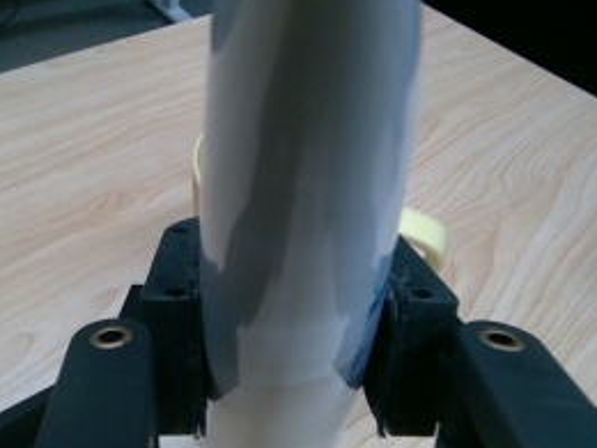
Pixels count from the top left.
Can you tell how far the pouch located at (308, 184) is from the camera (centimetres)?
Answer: 5.8 centimetres
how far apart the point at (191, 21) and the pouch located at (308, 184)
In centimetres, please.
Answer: 46.8 centimetres
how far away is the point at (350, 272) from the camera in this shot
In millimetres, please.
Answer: 67 millimetres
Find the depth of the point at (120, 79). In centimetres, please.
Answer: 39.5 centimetres
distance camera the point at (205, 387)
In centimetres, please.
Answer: 8.2 centimetres
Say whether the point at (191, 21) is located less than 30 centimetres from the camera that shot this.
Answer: nope
